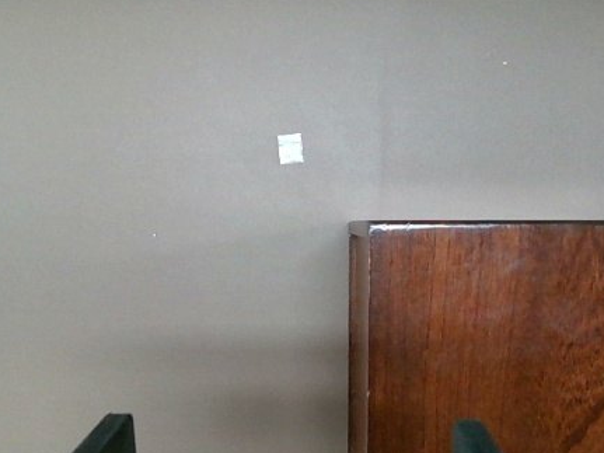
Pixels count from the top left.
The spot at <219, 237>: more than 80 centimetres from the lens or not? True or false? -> false
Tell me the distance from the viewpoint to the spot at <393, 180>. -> 55.7 centimetres
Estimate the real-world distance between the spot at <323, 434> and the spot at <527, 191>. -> 32.5 centimetres
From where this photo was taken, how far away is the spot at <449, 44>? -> 55.6 centimetres
